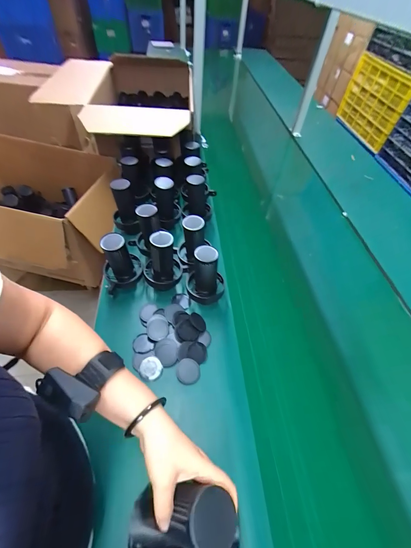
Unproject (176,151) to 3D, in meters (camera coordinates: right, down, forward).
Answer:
(-0.121, -0.505, 1.019)

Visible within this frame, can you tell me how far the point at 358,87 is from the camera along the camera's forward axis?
6.785ft

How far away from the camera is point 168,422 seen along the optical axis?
308 mm

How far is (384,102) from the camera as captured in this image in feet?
6.01

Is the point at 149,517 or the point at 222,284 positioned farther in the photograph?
the point at 222,284

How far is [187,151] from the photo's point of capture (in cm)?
87.4

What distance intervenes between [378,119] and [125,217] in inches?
81.75

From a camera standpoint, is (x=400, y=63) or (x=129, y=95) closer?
(x=129, y=95)

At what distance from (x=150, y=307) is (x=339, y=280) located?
116.4cm

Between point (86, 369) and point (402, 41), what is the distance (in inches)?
106.72

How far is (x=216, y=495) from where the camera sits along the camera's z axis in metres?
0.26

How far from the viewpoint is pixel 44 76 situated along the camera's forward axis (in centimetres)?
162.6

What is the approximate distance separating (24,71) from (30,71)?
0.04 m

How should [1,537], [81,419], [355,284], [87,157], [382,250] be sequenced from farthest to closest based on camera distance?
[355,284]
[382,250]
[87,157]
[81,419]
[1,537]

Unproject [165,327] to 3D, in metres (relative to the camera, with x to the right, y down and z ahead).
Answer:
(-0.096, 0.131, 0.605)

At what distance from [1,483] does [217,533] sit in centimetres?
20.5

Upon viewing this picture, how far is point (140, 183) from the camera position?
825 millimetres

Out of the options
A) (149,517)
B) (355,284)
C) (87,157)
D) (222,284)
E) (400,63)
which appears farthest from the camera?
(400,63)

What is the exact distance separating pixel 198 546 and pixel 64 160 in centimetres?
126.5

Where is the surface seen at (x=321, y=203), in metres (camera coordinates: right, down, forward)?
(0.802, -0.487, 1.711)

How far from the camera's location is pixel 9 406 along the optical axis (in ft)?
0.61

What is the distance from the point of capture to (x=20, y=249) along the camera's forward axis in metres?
0.82

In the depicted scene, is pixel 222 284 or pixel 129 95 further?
pixel 129 95
